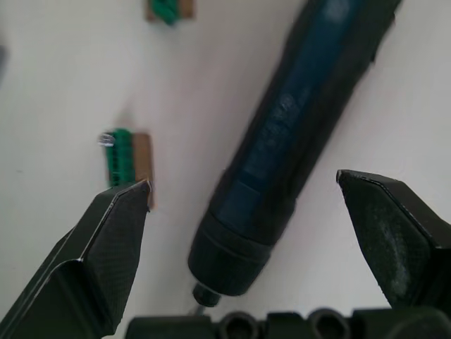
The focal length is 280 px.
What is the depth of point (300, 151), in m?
0.112
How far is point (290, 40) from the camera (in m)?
0.117
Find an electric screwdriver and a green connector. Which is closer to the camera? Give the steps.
Electric screwdriver: pixel (335, 37), depth ≈ 10.5 cm
Green connector: pixel (170, 12), depth ≈ 13.8 cm
Compare the depths: 10.5 < 13.8
Closer: electric screwdriver
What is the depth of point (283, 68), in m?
0.115
